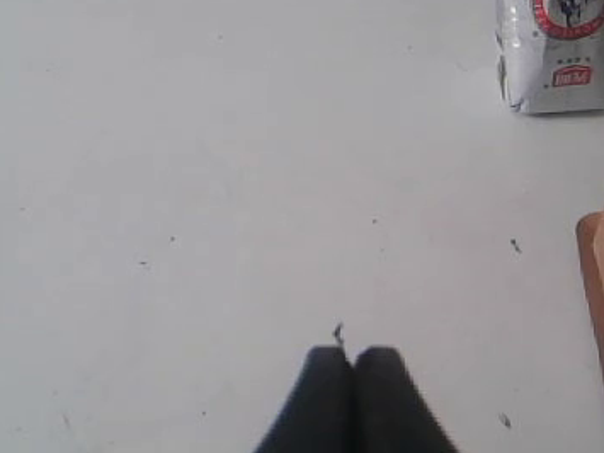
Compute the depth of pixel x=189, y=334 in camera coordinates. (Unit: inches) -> About 11.4 inches.
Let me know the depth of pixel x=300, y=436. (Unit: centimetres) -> About 9.1 centimetres.
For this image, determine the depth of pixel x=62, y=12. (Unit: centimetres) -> About 46.4 centimetres.
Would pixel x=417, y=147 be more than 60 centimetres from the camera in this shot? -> Nope.
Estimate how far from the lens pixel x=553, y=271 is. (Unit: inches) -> About 11.7 inches.
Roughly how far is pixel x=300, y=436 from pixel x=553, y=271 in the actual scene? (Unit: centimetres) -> About 22.4 centimetres.
